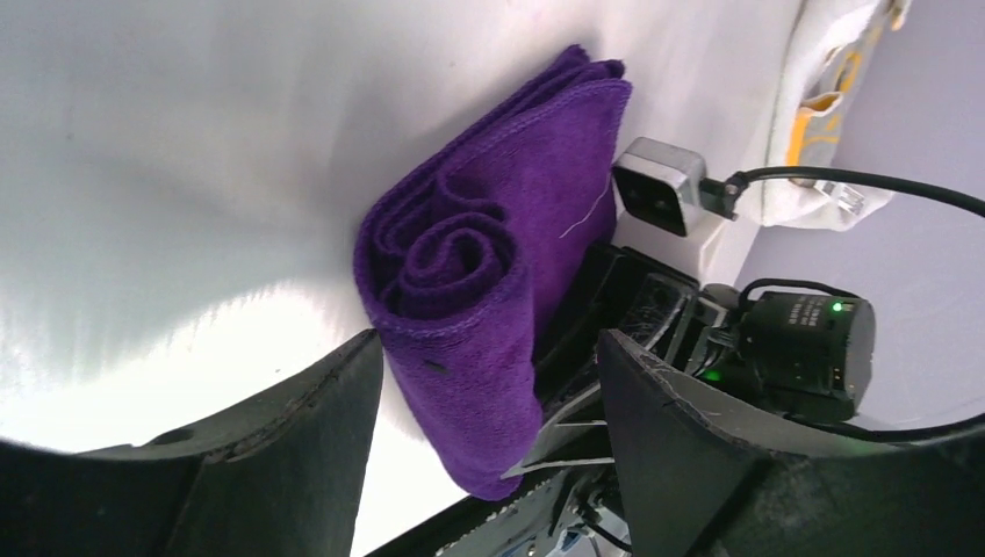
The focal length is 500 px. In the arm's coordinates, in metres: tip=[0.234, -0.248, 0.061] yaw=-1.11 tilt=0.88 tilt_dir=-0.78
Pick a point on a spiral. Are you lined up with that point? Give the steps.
Spiral: at (453, 261)
Where the gripper would land if it went straight down: (476, 331)
Gap right in the image ≈ 0.010 m, after correcting for the viewing angle (in raw pixels, the point is left of the landing spot)
Gap up in the image ≈ 0.012 m
Image right, in the arm's axes = (cos(yaw), sin(yaw)) = (cos(-1.11), sin(-1.11)) = (0.445, -0.896)
Image up, in the arm's axes = (-sin(yaw), cos(yaw)) = (0.896, 0.445)
Move = gap right × image right + gap up × image up = 0.010 × (0.445, -0.896) + 0.012 × (0.896, 0.445) = (0.015, -0.004) m
New position = tip + move = (0.234, -0.248) + (0.015, -0.004) = (0.249, -0.252) m
Distance to move = √(0.015² + (-0.004)²) = 0.016 m
Lined up (within 0.02 m)? 0.016 < 0.02, so yes
